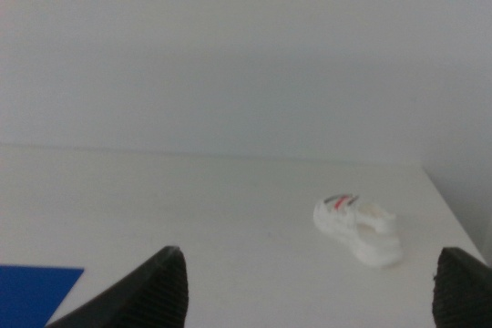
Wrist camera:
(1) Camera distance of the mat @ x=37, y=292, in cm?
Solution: 36.0 cm.
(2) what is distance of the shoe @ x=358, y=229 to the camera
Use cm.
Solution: 43.5 cm.
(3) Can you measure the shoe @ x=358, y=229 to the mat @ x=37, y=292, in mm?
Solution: 306 mm.
